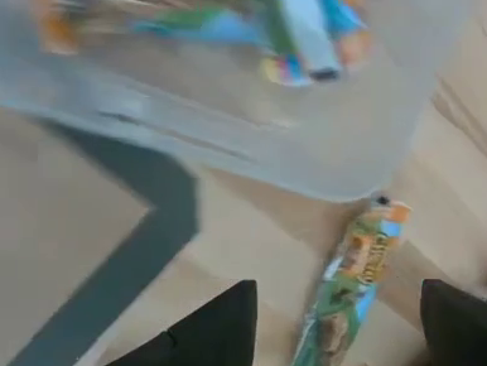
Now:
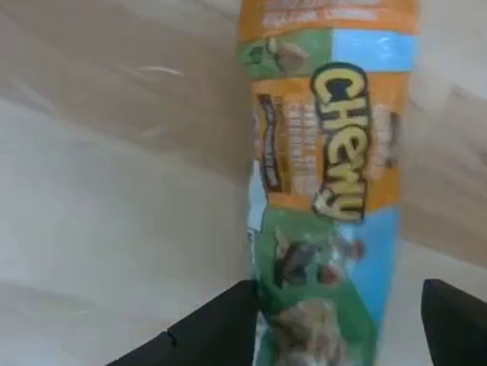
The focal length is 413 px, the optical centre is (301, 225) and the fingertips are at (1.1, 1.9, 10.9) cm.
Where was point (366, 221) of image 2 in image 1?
[370, 285]
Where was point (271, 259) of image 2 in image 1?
[332, 293]
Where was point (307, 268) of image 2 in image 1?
[342, 298]
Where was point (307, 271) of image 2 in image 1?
[342, 300]
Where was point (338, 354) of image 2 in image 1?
[344, 336]
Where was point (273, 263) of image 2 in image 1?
[332, 294]
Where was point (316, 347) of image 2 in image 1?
[337, 332]
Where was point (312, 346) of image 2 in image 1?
[336, 331]
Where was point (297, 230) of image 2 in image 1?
[346, 284]
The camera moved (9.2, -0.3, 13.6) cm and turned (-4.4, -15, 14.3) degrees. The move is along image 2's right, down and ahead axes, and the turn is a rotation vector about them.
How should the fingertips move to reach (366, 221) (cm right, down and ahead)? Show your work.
In image 1: (370, 285)
Lens distortion: small
Without the rotation = (370, 285) rotated by (4.4, 15, -14.3) degrees = (497, 222)
Disparity in x = 497 - 366 = 131 px
Pixels from centre = 497 - 301 = 196 px
Depth = (focal length · move right - pixels from centre · move ahead) / disparity = (413 · 9.2 - 196 · 13.6) / 131 = (3799.6 - 2665.6) / 131 = 1134 / 131 = 8.7 cm
Right of the camera = (x - centre x) · depth / focal length = (366 - 301) · 8.7 / 413 = 1.4 cm
Down from the camera = (y - centre y) · depth / focal length = (221 - 225) · 8.7 / 413 = -0.1 cm
From the fingertips = (right, down, depth) - fingertips = (1.4, -0.1, 8.7) - (1.1, 1.9, 10.9) = (0.3, -2.0, -2.2) cm
Between the fingers? no
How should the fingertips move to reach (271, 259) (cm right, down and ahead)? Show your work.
In image 1: (332, 293)
Lens distortion: small
Without the rotation = (332, 293) rotated by (4.4, 15, -14.3) degrees = (457, 240)
Disparity in x = 457 - 271 = 186 px
Pixels from centre = 457 - 301 = 156 px
Depth = (focal length · move right - pixels from centre · move ahead) / disparity = (413 · 9.2 - 156 · 13.6) / 186 = (3799.6 - 2121.6) / 186 = 1678 / 186 = 9.0 cm
Right of the camera = (x - centre x) · depth / focal length = (271 - 301) · 9.0 / 413 = -0.7 cm
Down from the camera = (y - centre y) · depth / focal length = (259 - 225) · 9.0 / 413 = 0.7 cm
From the fingertips = (right, down, depth) - fingertips = (-0.7, 0.7, 9.0) - (1.1, 1.9, 10.9) = (-1.8, -1.2, -1.9) cm
Between the fingers? maybe
